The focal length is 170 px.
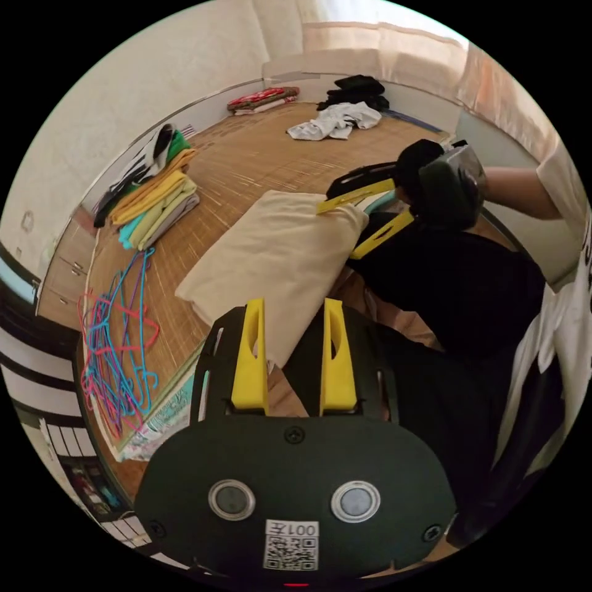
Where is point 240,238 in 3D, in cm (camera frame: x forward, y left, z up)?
(30.7, 11.1, 11.7)

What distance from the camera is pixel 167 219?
412mm

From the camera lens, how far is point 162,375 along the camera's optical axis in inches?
10.59

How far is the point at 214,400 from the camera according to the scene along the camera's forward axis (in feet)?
0.197

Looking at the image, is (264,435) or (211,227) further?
(211,227)

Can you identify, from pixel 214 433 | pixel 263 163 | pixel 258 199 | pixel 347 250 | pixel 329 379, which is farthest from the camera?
pixel 263 163

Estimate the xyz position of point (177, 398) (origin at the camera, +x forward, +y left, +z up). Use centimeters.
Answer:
(25.9, 23.7, -19.1)

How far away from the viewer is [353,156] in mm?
426

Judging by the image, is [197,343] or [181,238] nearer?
[197,343]

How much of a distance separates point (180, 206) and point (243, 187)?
0.210 metres

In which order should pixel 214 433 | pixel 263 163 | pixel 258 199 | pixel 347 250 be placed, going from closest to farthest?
pixel 214 433 → pixel 347 250 → pixel 258 199 → pixel 263 163

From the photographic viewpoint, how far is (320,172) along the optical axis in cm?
39.8

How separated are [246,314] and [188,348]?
0.257m

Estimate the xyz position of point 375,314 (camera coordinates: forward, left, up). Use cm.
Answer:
(75.2, -35.7, -6.4)

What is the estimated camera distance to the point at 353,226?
0.254 meters

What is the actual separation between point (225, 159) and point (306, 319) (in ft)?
2.671

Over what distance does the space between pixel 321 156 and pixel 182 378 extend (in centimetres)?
70.1

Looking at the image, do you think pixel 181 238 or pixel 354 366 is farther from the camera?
pixel 181 238

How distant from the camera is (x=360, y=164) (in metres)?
0.399

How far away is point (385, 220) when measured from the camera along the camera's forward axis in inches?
11.66

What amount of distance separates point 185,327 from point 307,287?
24.7cm

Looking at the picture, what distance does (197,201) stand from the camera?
1.454 ft

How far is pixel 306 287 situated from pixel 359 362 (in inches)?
6.67
